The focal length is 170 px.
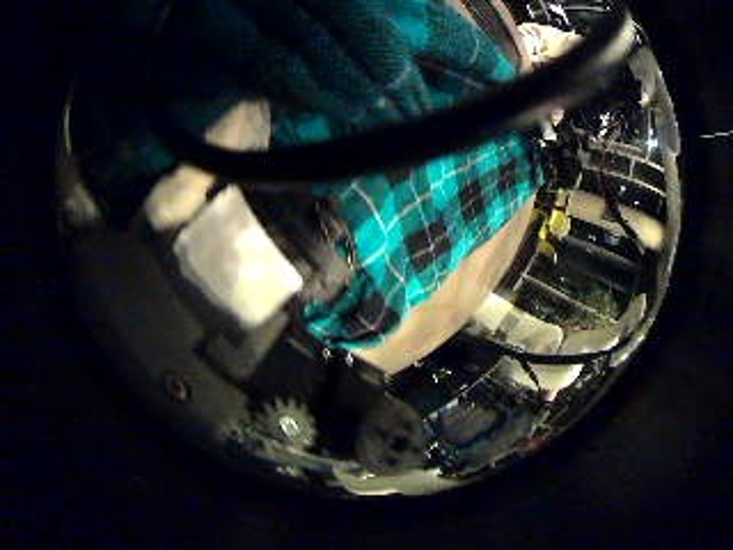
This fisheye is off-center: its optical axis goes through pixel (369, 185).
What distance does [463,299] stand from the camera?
0.823ft

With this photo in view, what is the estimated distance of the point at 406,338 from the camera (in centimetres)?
20.5

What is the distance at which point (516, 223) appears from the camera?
28.7 cm
